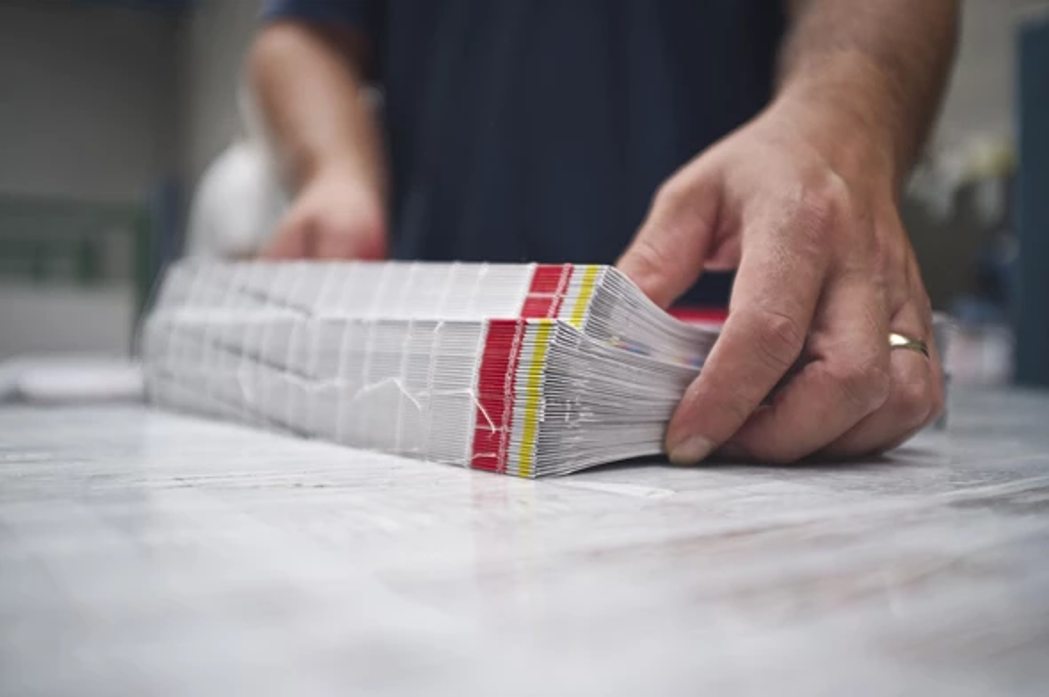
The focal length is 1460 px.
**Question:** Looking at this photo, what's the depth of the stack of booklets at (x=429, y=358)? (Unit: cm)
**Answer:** 57.6

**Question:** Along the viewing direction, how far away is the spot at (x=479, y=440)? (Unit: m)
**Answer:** 0.550

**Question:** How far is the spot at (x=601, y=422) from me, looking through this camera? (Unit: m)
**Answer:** 0.551

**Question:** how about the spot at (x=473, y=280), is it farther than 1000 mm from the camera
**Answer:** No.

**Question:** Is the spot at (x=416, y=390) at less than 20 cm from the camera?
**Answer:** No.

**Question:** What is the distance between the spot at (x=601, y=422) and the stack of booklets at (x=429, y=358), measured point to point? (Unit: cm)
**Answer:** 7.5

